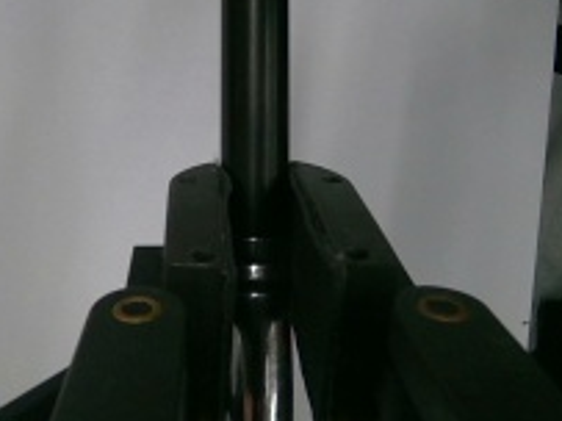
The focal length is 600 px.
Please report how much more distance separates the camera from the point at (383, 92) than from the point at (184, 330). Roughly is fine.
about 15 cm

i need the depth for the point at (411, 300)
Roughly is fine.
about 7 cm

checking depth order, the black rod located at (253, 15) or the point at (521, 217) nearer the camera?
the black rod located at (253, 15)

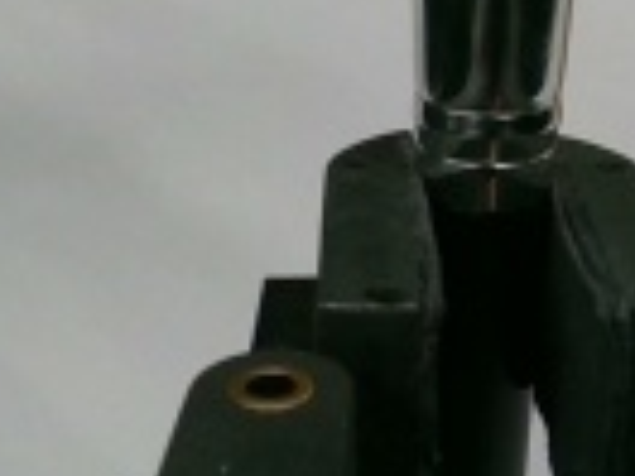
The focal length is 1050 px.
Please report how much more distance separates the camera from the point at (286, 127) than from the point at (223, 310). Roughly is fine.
about 6 cm

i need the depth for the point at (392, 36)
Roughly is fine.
about 39 cm

